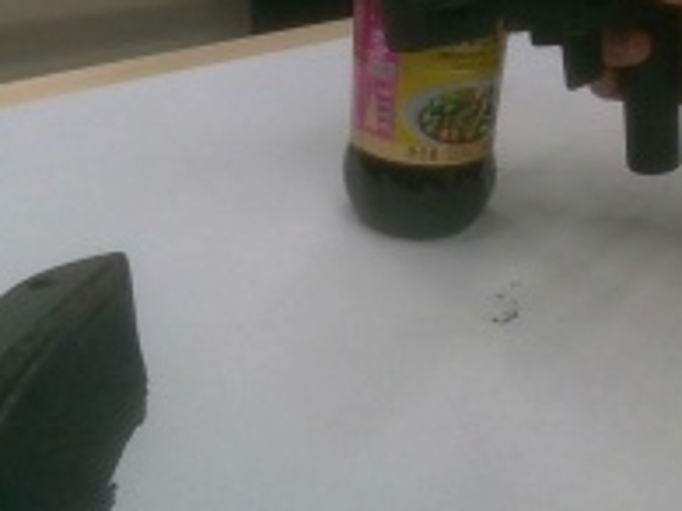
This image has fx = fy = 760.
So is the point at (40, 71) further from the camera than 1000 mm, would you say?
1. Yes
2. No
1
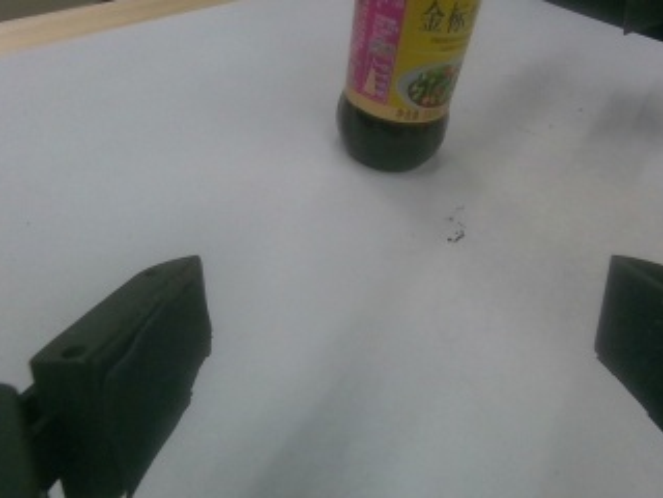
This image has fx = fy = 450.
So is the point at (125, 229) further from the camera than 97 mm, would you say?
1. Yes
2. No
1
